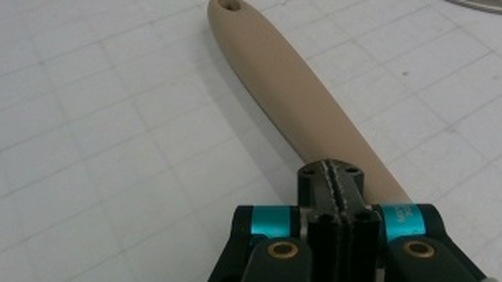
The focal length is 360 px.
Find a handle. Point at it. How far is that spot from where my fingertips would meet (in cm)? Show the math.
Where the fingertips would meet: at (318, 199), depth ≈ 11.2 cm
Handle: at (295, 100), depth ≈ 10.8 cm
Ahead = object depth - fingertip depth = 10.8 - 11.2 = -0.4 cm
Right of the fingertips ≈ -0.7 cm
Down from the fingertips ≈ -3.0 cm
Straight-line distance = √(ahead² + right² + down²) = √((-0.4)² + (-0.7)² + (-3.0)²) = 3.1 cm
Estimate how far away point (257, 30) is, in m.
0.134
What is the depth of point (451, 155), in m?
0.126
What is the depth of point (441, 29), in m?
0.163
